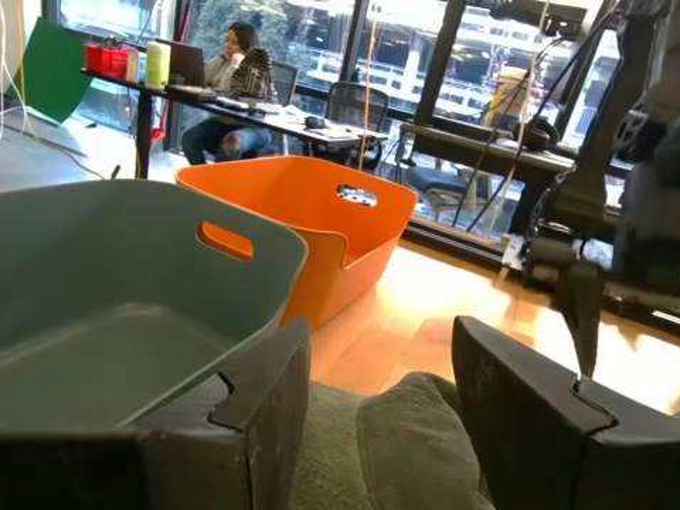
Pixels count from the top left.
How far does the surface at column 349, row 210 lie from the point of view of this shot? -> Maybe 24.7 inches.
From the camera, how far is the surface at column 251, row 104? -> I'd say 99.1 inches.
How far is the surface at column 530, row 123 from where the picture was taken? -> Depth: 49.4 inches.
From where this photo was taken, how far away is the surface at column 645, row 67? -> The surface at column 645, row 67 sits about 22.5 inches away.
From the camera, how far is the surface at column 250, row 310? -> Approximately 15.1 inches.
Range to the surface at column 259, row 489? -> The depth is 2.7 inches.
